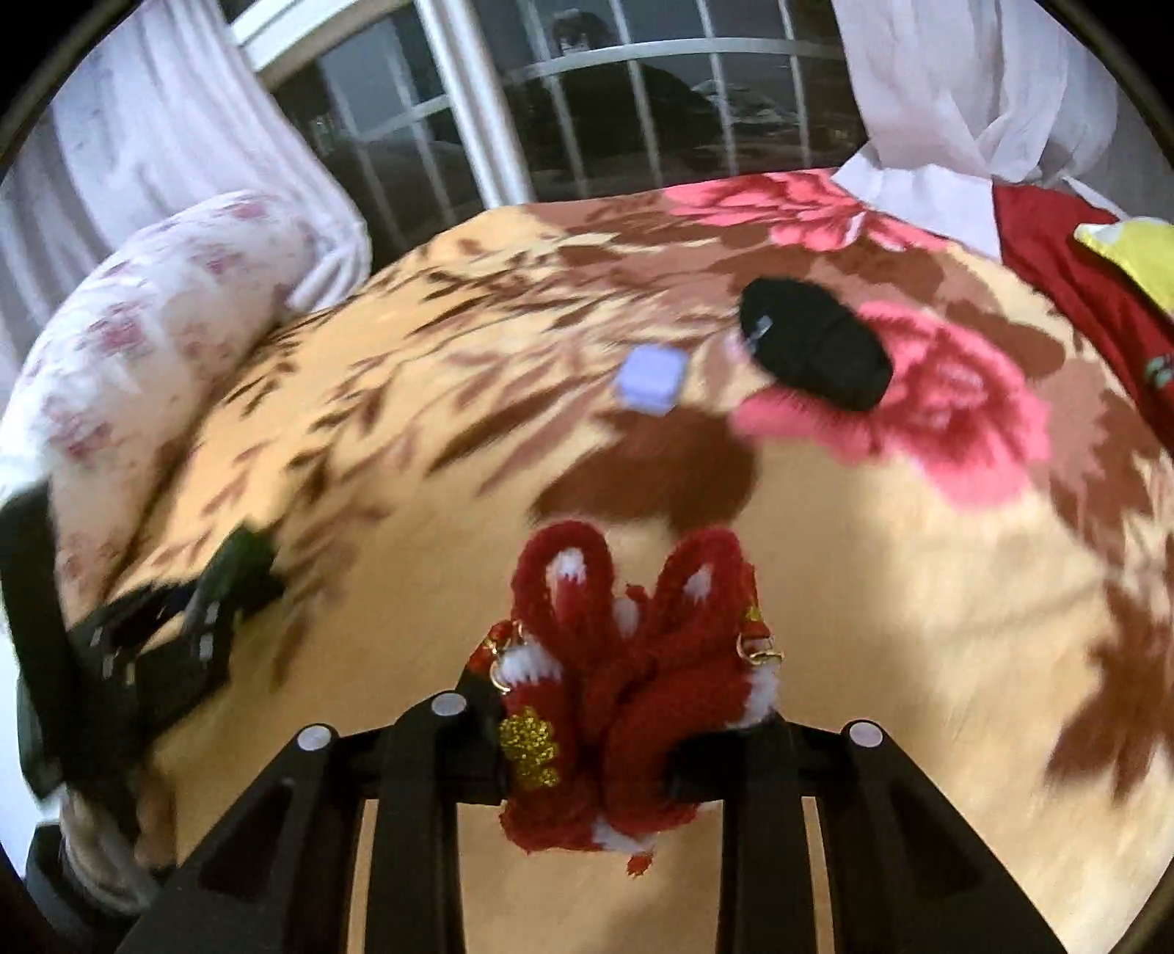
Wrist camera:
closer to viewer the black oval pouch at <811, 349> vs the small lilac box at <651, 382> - The black oval pouch
